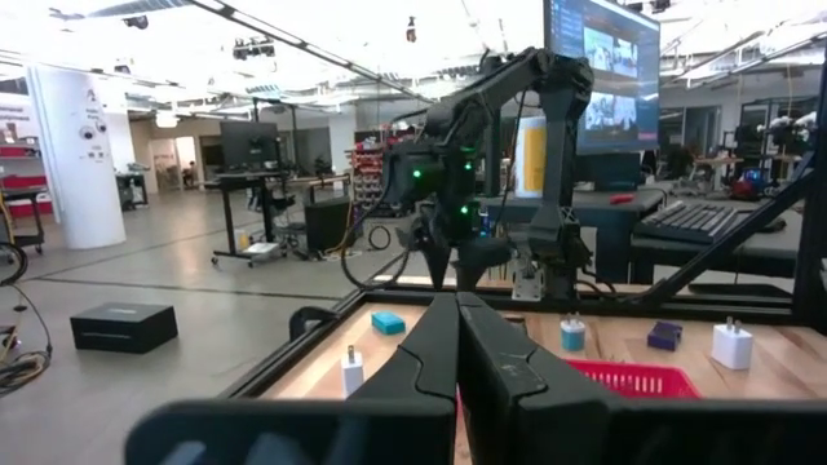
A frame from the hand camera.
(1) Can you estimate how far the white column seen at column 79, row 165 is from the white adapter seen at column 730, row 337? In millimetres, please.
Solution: Around 5669 millimetres.
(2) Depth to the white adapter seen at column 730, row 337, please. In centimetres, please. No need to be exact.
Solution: Depth: 52 centimetres.
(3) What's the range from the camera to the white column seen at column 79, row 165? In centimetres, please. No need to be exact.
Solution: 443 centimetres.
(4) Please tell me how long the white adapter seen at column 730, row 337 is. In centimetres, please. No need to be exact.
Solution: 6 centimetres or so.
